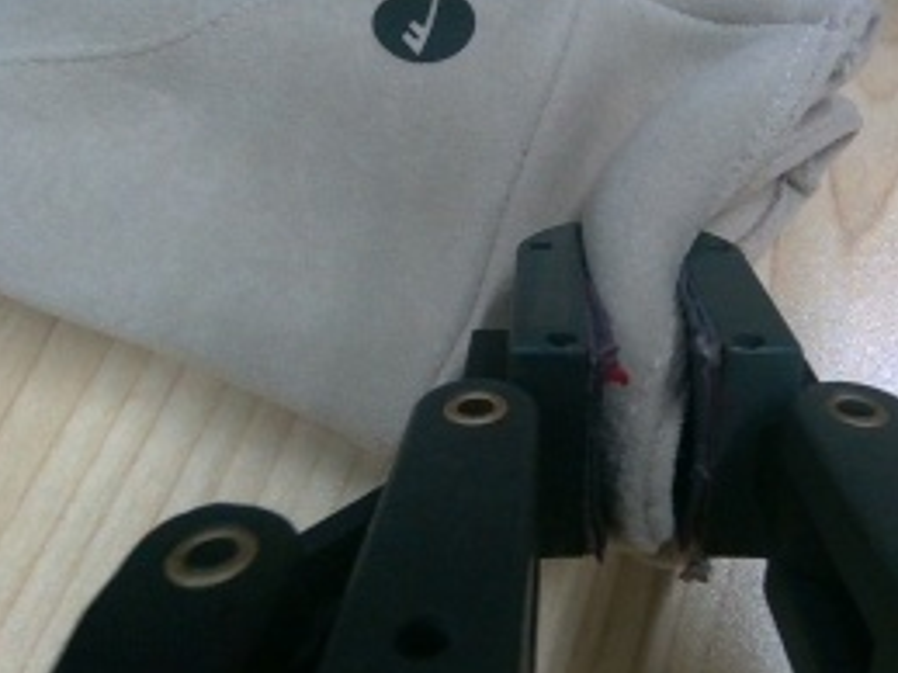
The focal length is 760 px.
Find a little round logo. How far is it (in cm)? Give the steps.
Pixel: (424, 15)
Opposite edges: (376, 24), (473, 24)
Apparent size = 473 - 376 = 97 px
Real size ≈ 1.7 cm
Distance from the camera = focal length × real size / apparent size = 760 × 1.7 / 97 = 13.3 cm
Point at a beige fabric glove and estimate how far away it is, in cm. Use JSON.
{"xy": [227, 126], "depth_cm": 12.6}
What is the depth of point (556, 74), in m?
0.128
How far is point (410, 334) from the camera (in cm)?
10.5
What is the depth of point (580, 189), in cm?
11.8
